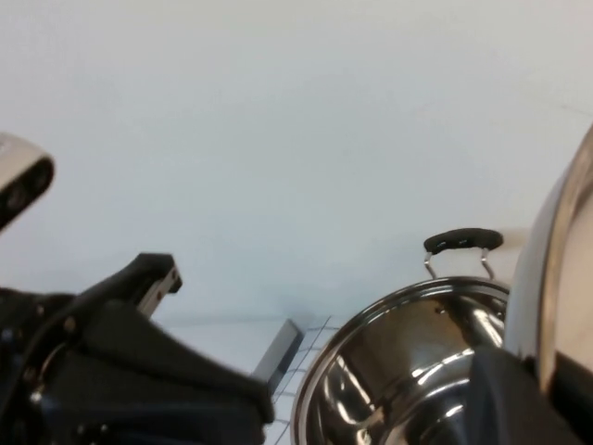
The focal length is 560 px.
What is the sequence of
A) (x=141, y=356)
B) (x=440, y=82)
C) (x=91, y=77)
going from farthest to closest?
1. (x=91, y=77)
2. (x=440, y=82)
3. (x=141, y=356)

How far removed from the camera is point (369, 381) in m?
0.59

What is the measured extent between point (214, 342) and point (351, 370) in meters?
0.44

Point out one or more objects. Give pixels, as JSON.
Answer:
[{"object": "pot lid", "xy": [556, 269]}]

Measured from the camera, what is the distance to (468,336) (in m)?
0.56

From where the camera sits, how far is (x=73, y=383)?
20.1cm

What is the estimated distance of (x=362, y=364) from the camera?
1.912 feet

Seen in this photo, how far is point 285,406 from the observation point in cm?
74.2

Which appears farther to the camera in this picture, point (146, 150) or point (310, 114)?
point (146, 150)

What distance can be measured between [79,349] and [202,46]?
0.45 meters

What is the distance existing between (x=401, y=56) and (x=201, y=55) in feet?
0.74

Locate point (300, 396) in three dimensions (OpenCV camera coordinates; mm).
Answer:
(6, 151, 528)

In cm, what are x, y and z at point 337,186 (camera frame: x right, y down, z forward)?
(4.9, -5.4, 63.2)

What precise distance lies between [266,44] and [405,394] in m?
0.39

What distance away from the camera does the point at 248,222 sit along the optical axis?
0.75 m

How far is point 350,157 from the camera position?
592mm

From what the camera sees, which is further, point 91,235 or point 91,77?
point 91,235

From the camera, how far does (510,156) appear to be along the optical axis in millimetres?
503
